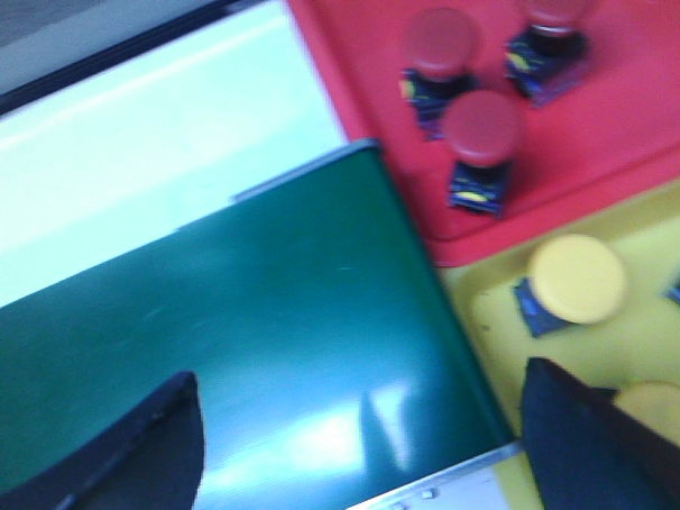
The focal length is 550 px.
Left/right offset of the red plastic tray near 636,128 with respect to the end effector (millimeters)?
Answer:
right by 159mm
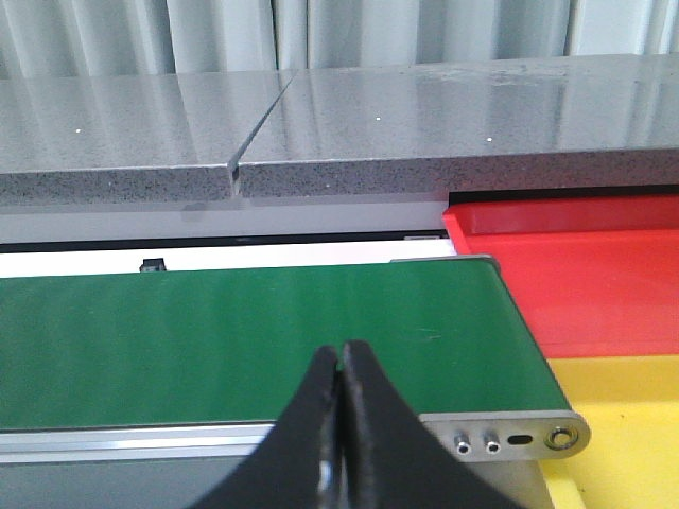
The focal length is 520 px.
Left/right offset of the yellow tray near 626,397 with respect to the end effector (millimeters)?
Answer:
right by 182mm
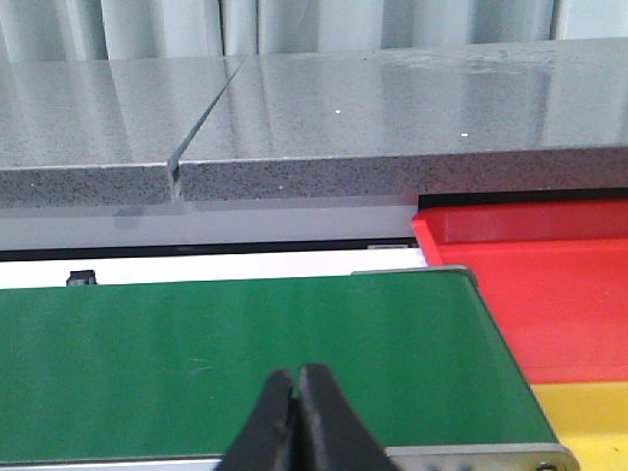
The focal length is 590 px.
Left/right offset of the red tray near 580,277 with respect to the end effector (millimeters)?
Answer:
right by 234mm
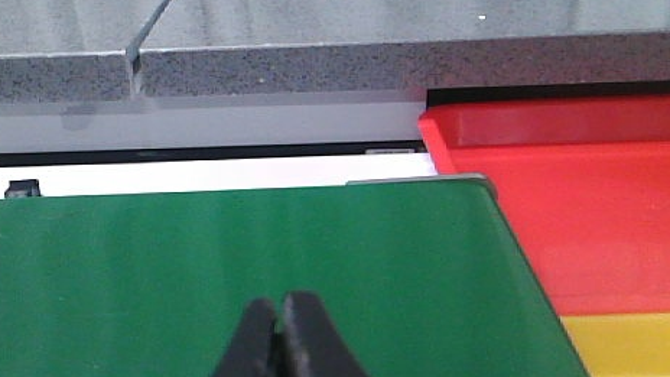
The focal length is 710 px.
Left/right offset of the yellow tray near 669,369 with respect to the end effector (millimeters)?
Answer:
right by 181mm
